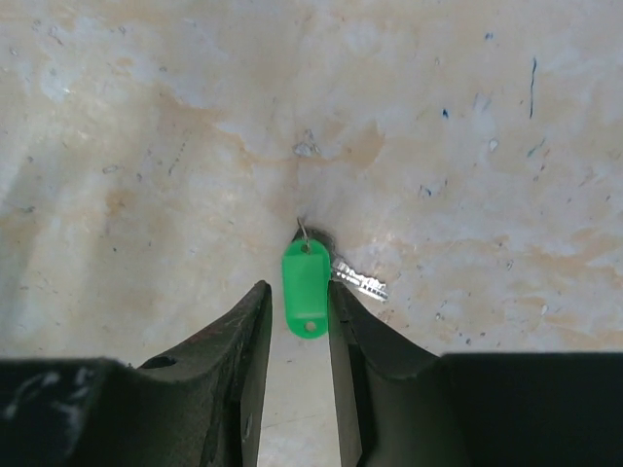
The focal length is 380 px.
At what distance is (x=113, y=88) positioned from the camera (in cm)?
16.1

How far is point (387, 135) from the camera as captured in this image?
16.7 centimetres

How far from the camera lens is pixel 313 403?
19.2 centimetres

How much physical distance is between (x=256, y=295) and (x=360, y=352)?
0.054 m

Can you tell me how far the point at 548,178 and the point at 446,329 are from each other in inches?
3.30

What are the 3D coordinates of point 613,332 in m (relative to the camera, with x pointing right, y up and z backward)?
(0.150, -0.047, -0.186)

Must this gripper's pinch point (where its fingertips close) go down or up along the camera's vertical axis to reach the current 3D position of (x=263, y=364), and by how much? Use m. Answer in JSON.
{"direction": "down", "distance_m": 0.018}

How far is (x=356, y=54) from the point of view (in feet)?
0.525

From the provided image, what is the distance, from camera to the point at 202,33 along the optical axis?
15.7 cm

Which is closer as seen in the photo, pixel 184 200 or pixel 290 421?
pixel 184 200

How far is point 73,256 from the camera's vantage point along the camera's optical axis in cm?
17.5

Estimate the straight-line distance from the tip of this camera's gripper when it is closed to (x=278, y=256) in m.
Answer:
0.032

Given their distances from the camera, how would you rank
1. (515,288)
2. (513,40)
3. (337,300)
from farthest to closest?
(515,288)
(513,40)
(337,300)

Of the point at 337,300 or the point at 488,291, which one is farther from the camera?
the point at 488,291

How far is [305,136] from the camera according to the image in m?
0.166

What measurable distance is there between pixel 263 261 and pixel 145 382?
0.139m

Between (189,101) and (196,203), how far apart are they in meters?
0.044

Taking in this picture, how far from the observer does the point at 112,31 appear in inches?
6.17

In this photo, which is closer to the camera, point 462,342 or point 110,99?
point 110,99

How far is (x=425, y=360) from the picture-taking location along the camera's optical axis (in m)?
0.073

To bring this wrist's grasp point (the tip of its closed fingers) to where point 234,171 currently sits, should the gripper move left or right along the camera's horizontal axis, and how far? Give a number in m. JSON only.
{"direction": "left", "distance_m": 0.030}

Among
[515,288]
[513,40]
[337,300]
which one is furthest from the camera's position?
[515,288]

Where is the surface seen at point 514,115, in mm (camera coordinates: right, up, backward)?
(89, 53, -166)

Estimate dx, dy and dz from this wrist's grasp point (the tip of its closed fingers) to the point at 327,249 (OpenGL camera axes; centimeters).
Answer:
(1.1, 1.4, -2.7)

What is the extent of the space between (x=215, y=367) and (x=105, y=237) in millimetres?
133

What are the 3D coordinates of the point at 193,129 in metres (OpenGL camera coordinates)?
(-0.051, 0.046, -0.165)

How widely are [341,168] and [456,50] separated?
0.069 m
